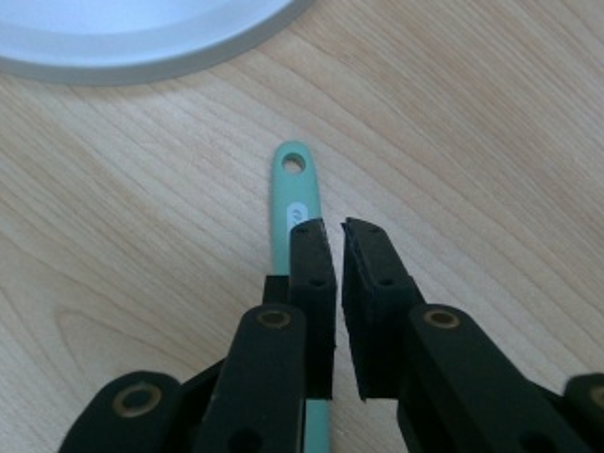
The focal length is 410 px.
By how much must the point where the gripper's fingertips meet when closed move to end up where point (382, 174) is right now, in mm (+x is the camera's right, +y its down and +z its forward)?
(21, -25, 38)

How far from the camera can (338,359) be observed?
130 mm

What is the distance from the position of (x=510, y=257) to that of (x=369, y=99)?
79 mm

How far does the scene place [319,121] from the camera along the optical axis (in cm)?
15.0

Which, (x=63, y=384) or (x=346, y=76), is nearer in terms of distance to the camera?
(x=63, y=384)

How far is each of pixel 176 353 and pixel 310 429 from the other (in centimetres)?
5.0

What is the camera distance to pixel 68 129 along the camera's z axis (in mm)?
141

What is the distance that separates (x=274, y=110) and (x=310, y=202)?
0.037m

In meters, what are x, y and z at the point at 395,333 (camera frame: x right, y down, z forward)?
(0.017, 0.020, 0.076)

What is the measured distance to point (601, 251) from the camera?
6.10 inches

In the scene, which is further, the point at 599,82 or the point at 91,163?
the point at 599,82

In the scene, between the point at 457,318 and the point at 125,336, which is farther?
the point at 125,336

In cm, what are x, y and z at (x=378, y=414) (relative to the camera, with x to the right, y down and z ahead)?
(2.6, 6.4, 13.9)

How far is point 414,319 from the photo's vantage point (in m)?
0.069

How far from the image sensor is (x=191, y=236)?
14.1 cm

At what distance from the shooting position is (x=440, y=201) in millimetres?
151

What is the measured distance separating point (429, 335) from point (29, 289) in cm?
12.9

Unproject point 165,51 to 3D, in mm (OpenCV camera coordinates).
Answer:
(-46, -59, 137)

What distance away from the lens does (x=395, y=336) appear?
7.6 cm

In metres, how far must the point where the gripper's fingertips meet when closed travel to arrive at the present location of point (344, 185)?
0.042

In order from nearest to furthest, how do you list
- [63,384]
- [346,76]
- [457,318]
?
[457,318] → [63,384] → [346,76]

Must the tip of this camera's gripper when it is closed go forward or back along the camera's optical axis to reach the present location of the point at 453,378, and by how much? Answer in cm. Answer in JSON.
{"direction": "back", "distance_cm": 5.7}

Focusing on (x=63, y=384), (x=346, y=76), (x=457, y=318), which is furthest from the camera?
(x=346, y=76)

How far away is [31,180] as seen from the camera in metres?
0.137

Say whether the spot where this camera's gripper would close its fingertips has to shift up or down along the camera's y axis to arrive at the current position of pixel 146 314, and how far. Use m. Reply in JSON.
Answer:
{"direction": "down", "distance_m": 0.023}

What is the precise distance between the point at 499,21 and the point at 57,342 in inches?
7.89

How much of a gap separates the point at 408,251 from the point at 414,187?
24 mm
